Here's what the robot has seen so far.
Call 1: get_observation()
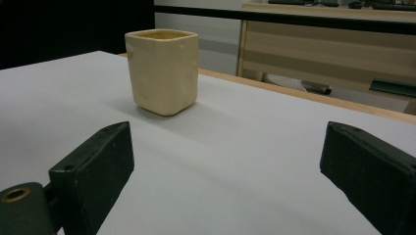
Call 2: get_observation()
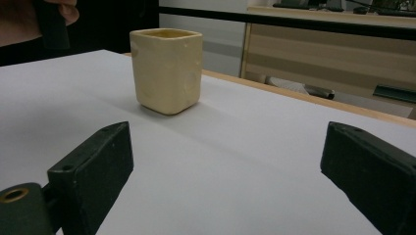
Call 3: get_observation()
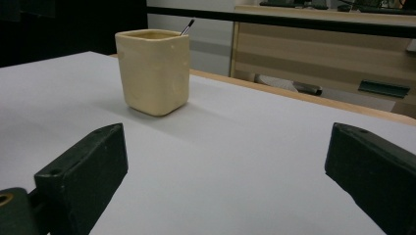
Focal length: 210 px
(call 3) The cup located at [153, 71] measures 0.099 metres across.
